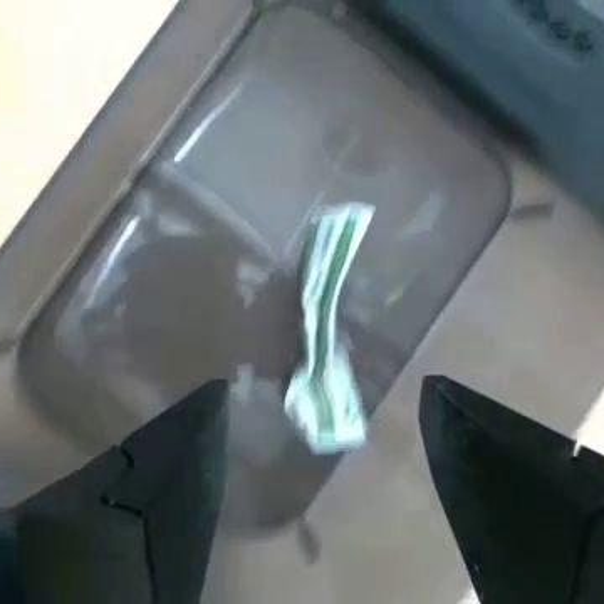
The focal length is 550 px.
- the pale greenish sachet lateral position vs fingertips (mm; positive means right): +10
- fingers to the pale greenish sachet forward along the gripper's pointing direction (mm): 84
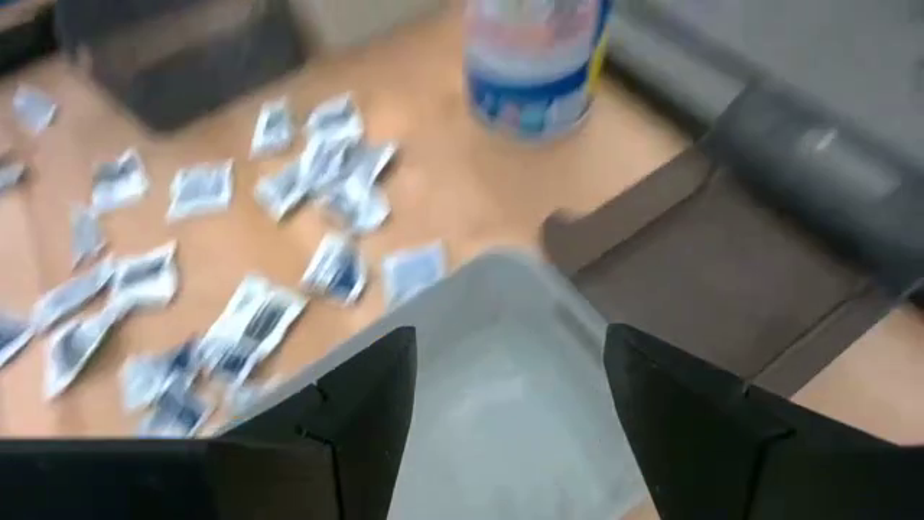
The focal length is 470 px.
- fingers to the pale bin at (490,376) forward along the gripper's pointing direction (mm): 156
